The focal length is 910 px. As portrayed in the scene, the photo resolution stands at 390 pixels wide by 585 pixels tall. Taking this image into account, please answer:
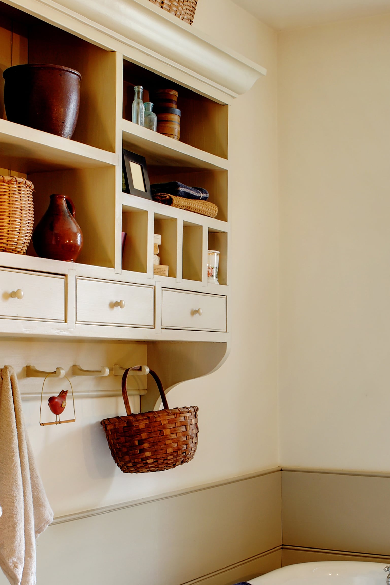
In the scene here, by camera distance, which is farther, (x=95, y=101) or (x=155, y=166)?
(x=155, y=166)

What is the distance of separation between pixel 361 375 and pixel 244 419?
0.52 meters

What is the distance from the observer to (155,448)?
8.32ft

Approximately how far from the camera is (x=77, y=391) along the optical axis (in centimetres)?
261

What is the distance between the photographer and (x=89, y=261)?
7.68ft

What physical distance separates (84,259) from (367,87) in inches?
73.3

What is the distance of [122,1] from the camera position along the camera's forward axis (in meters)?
2.28

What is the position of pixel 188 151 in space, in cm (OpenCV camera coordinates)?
(-2, -39, 268)

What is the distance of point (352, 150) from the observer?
149 inches

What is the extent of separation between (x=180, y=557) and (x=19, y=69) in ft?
5.49

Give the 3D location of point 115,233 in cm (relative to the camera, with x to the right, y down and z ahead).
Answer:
(-20, -14, 231)

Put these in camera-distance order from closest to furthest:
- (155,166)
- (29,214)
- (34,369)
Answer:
(29,214), (34,369), (155,166)

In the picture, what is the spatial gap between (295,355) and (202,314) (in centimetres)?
123

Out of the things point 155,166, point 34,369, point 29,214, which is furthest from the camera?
point 155,166

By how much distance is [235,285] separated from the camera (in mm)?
3552

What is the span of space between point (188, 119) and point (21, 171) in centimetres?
70

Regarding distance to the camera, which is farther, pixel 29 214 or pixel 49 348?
pixel 49 348

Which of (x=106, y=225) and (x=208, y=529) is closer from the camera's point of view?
(x=106, y=225)

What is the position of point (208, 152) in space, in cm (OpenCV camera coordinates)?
(4, -42, 289)

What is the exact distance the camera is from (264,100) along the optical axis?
151 inches

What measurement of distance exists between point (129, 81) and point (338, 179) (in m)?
1.36

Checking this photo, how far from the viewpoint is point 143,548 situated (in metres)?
2.82

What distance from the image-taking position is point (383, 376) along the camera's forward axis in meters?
3.64
